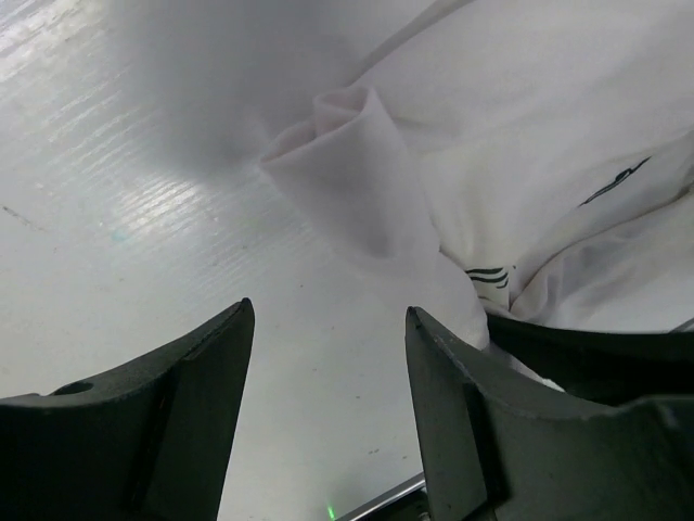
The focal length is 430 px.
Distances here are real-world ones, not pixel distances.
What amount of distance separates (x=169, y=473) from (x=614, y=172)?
9.90 inches

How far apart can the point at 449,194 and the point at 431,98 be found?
51mm

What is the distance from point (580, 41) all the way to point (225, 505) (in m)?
0.380

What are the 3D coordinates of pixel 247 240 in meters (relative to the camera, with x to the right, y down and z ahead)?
(-0.045, -0.010, 0.194)

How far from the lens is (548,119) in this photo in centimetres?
19.6

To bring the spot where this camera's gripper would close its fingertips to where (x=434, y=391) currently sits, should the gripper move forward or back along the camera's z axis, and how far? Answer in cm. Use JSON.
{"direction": "back", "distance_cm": 4.5}

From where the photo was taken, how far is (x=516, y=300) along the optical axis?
277mm

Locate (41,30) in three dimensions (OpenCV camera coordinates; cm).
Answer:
(-9.2, -7.1, 12.8)

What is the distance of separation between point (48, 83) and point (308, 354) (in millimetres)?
181

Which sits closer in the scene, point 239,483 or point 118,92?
point 118,92

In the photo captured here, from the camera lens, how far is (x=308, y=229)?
201 mm

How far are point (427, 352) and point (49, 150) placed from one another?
145 mm

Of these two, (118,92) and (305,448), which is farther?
(305,448)

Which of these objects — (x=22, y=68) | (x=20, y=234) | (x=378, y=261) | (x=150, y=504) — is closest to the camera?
(x=150, y=504)

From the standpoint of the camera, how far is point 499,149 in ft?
0.656

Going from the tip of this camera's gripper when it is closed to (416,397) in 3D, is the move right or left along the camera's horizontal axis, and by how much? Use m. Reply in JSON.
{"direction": "right", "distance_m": 0.028}

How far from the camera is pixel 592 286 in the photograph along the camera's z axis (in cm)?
28.5

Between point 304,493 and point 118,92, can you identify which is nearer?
point 118,92

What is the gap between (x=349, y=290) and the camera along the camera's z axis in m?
0.233

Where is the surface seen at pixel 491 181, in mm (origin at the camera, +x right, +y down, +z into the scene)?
(73, -41, 211)

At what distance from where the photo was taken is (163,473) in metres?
0.079

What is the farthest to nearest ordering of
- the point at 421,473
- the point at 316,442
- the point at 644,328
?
1. the point at 421,473
2. the point at 644,328
3. the point at 316,442

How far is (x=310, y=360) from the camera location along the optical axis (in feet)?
0.852

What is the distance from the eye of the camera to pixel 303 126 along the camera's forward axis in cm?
16.9

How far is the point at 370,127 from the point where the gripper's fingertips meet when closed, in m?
0.071

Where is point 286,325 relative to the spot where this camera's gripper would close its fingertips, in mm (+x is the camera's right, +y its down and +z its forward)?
(-26, 16, 86)

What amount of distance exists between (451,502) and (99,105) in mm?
159
